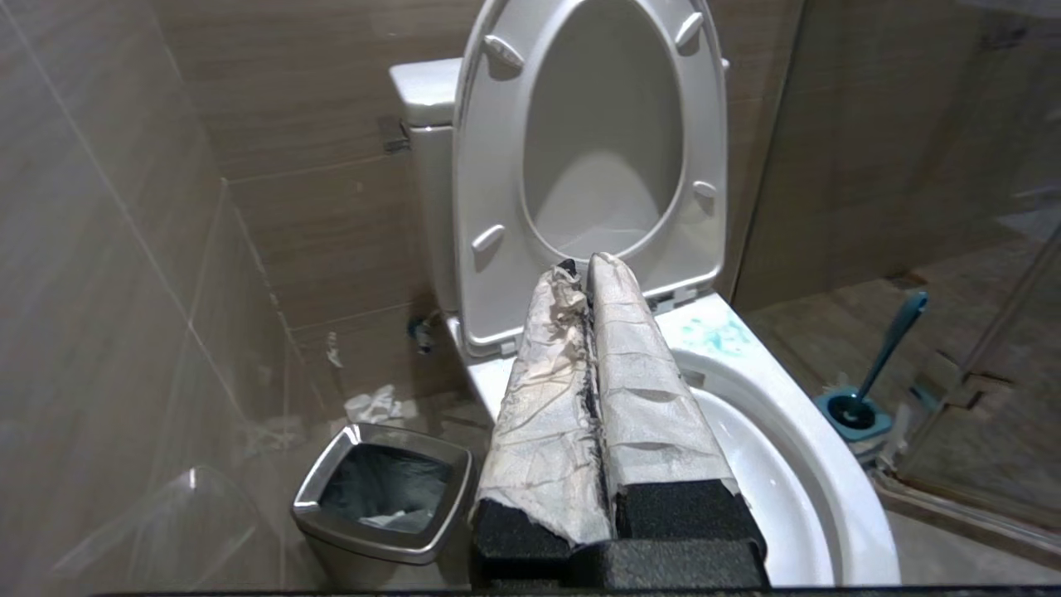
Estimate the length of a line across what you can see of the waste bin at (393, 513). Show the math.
Physical size ≈ 24.3 cm
Opposite edges: (298, 491), (460, 530)
Apparent size = √((460 - 298)² + (530 - 491)²) = 167 px
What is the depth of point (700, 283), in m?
0.853
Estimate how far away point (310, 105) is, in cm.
84.3
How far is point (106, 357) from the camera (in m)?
0.424
